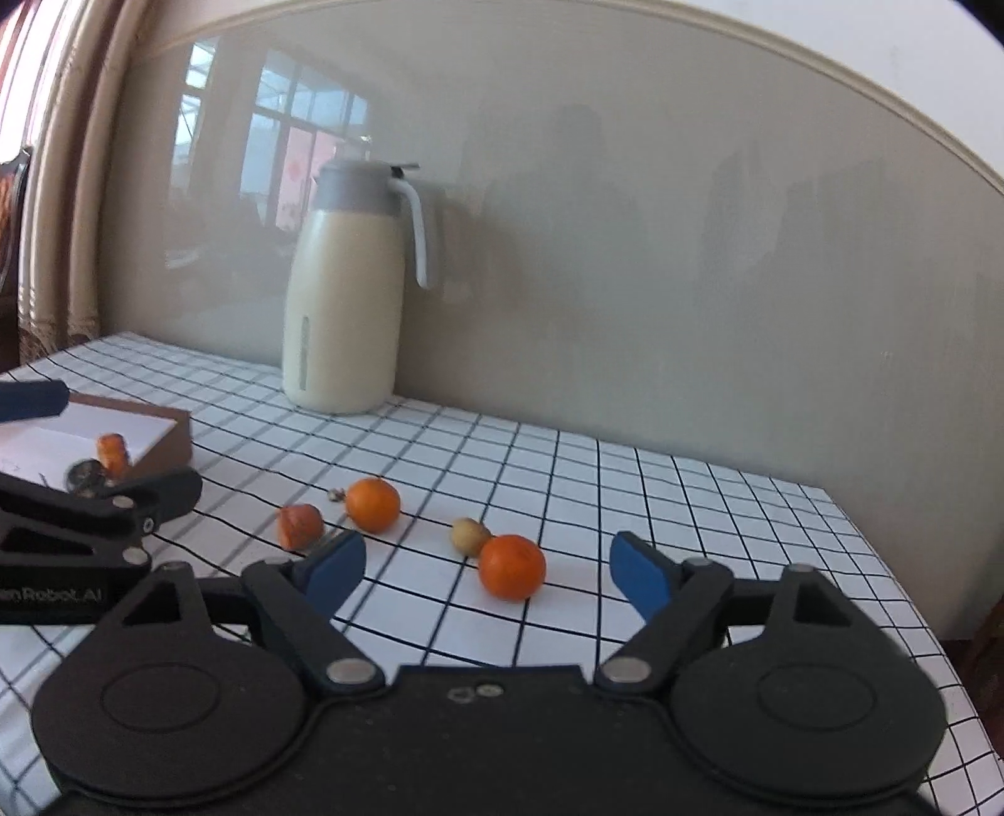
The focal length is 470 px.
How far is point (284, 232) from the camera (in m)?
0.55
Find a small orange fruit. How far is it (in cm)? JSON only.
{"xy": [510, 568], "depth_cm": 26.9}
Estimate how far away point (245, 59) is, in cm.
47.0
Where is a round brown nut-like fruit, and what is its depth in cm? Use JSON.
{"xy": [469, 533], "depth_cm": 31.0}
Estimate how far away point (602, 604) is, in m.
0.29
